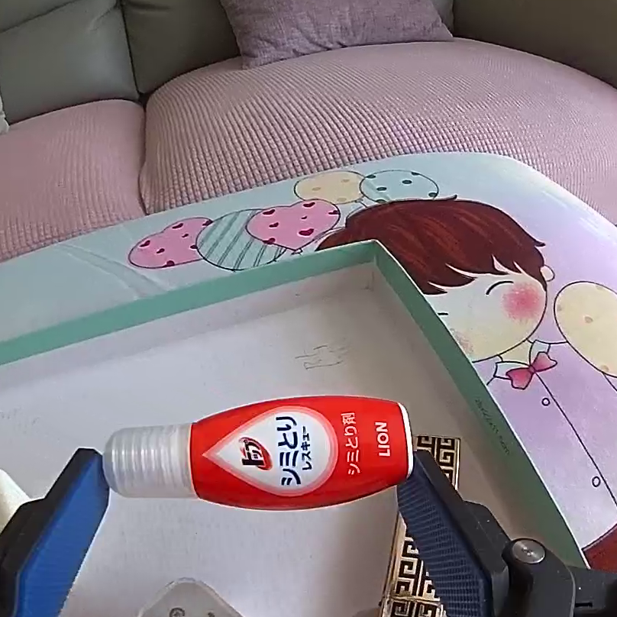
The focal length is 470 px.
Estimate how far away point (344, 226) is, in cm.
29.0
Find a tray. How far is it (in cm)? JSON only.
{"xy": [339, 318], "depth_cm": 23.6}
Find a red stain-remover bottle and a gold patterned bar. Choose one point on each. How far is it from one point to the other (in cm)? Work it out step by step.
Red stain-remover bottle: at (292, 453), depth ≈ 10.4 cm
Gold patterned bar: at (411, 615), depth ≈ 12.0 cm
Offset across the image ≈ 7.3 cm
Depth offset = 12.0 − 10.4 = 1.6 cm
Total distance = √(offset across the image² + depth offset²) = √(7.3² + 1.6²) = 7.5 cm
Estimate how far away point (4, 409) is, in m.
0.23
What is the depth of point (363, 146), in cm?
41.3
